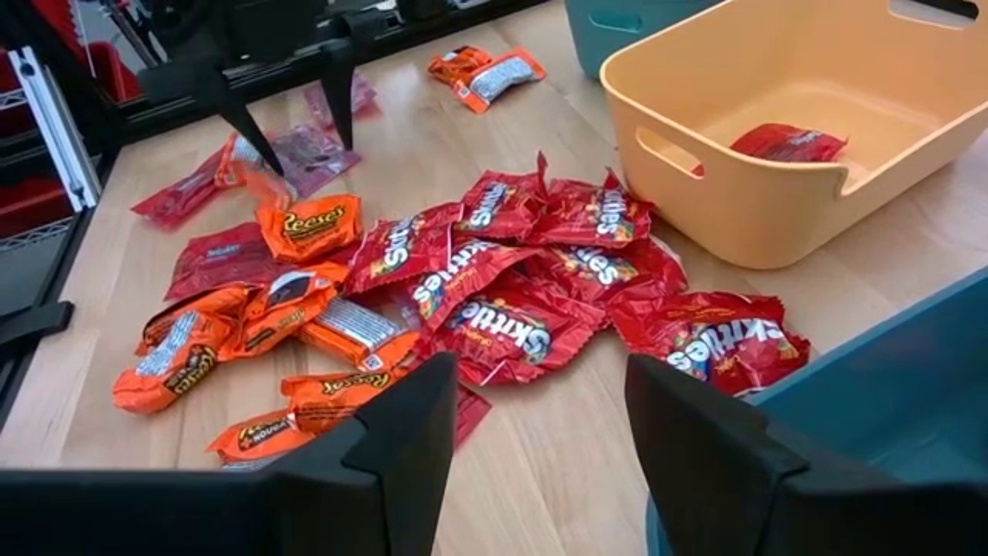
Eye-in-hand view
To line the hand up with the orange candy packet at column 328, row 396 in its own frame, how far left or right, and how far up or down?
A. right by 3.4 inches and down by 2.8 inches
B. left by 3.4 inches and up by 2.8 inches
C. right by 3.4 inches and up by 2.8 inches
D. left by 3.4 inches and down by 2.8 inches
D

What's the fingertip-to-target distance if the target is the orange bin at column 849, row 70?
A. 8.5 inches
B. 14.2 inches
B

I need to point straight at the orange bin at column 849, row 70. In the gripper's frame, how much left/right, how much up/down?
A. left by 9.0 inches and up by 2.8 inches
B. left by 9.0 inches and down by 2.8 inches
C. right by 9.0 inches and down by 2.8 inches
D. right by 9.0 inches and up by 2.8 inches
D

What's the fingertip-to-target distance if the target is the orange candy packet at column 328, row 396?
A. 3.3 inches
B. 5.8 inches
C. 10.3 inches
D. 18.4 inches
B

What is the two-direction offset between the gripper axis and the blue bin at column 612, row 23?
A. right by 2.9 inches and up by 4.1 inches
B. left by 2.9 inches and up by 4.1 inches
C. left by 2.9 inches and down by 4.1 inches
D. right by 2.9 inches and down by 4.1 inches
A

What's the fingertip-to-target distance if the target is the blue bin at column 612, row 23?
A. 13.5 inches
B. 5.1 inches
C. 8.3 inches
A

